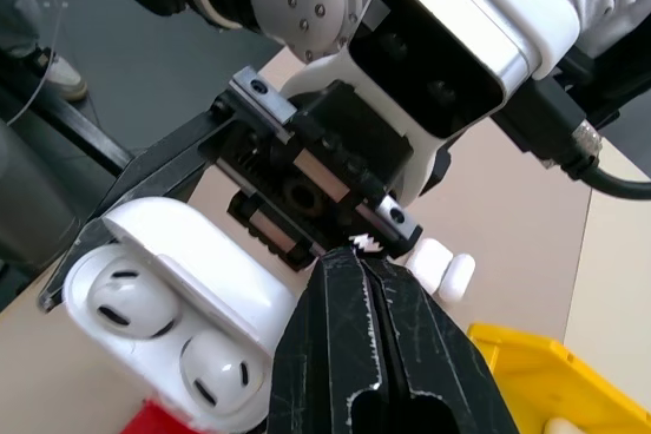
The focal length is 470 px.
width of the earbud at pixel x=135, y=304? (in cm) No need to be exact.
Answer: 2 centimeters
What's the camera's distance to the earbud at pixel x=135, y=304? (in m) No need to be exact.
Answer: 0.09 meters
